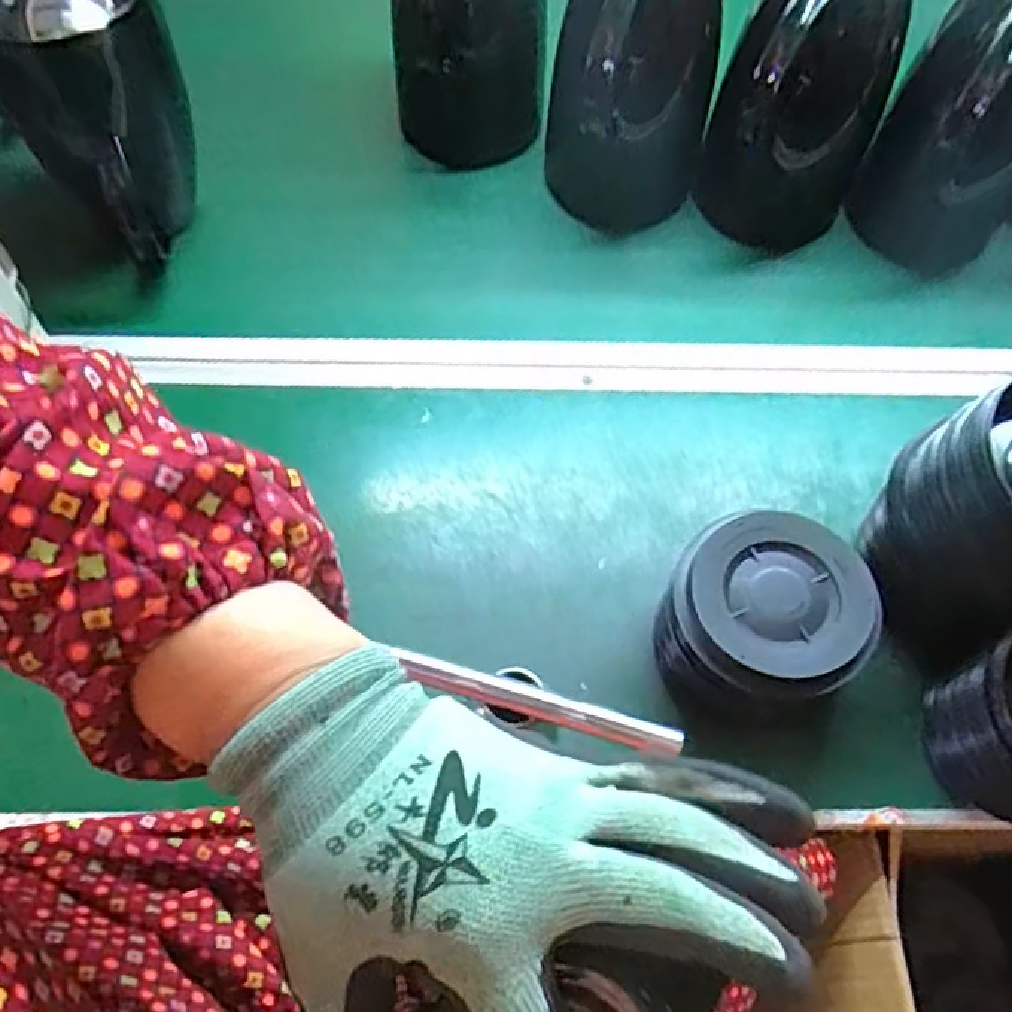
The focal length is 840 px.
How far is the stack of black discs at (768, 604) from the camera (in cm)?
52.7
